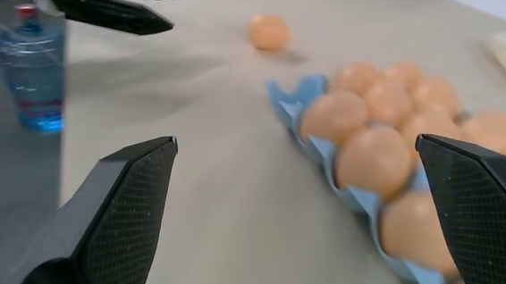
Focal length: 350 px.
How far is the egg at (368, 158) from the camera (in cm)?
19.4
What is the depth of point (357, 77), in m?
0.280
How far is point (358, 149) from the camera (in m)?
0.198
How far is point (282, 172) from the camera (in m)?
0.244
